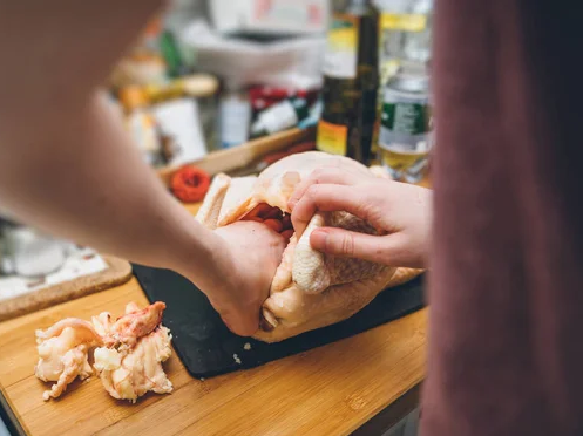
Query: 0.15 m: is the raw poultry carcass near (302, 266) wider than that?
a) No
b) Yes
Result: b
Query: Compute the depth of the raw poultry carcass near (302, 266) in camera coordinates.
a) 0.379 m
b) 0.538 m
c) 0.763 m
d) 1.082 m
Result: c
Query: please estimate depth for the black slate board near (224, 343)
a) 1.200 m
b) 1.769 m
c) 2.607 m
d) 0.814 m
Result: d
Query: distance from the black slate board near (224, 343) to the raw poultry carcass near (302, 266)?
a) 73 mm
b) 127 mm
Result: b
